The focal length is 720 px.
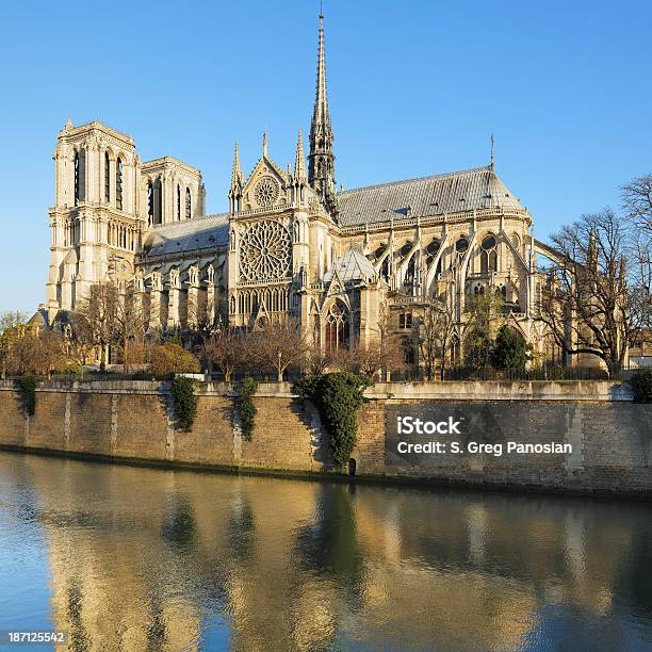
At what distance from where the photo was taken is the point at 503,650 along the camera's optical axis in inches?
637

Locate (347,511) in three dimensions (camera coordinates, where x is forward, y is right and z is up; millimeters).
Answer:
(29219, 892, -7590)

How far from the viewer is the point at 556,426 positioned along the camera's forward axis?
105 feet

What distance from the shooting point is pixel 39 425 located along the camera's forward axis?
49281mm

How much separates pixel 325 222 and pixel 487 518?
42.1 metres

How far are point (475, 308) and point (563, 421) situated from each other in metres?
18.9

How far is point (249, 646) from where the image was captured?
16.2 m

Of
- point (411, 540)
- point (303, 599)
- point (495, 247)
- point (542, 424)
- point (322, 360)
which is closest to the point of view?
point (303, 599)

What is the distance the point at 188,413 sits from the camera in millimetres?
40938

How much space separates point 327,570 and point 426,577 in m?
2.98

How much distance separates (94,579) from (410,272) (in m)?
48.3

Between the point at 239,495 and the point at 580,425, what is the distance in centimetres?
1556

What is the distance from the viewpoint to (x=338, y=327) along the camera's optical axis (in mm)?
52781

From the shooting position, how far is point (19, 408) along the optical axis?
50875 millimetres

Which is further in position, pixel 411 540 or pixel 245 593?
pixel 411 540

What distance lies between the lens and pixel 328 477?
36.0 m

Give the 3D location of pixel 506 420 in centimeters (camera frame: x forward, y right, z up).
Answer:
(3300, 833, -435)

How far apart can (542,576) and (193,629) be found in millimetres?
10317

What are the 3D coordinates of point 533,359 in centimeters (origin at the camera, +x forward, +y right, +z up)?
(4225, 1223, -198)

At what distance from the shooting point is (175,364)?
4716cm

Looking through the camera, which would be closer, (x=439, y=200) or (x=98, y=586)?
(x=98, y=586)

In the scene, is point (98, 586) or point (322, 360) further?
point (322, 360)

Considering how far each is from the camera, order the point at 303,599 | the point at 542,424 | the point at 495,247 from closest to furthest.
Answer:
the point at 303,599 → the point at 542,424 → the point at 495,247
